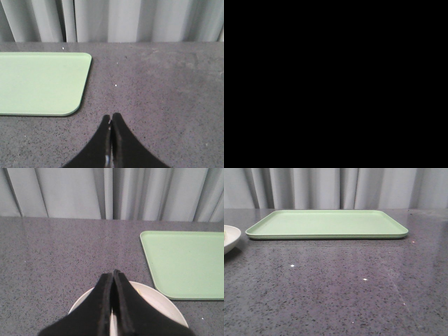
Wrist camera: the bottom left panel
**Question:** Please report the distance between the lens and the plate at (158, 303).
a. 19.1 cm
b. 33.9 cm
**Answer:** b

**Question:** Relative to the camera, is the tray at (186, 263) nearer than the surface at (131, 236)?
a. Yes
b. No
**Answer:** a

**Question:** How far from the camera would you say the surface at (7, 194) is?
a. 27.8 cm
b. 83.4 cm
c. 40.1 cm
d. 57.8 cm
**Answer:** d

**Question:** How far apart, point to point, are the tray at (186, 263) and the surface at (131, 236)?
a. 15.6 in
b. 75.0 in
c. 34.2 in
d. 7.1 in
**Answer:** d

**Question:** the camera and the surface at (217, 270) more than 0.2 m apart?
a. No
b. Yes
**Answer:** b

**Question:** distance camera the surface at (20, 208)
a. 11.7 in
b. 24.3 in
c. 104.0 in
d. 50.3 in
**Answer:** b

